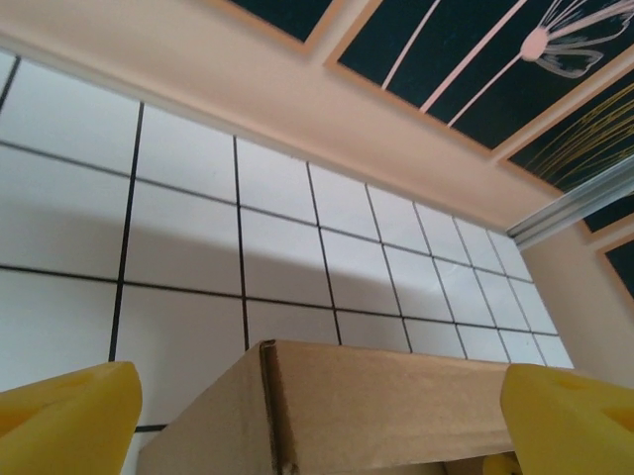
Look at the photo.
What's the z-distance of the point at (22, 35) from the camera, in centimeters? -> 34.4 cm
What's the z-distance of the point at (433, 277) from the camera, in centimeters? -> 53.3 cm
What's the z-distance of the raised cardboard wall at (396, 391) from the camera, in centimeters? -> 16.9 cm
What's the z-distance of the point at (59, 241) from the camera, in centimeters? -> 27.5 cm
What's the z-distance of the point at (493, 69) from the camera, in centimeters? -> 46.9 cm
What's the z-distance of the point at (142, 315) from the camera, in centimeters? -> 28.2 cm
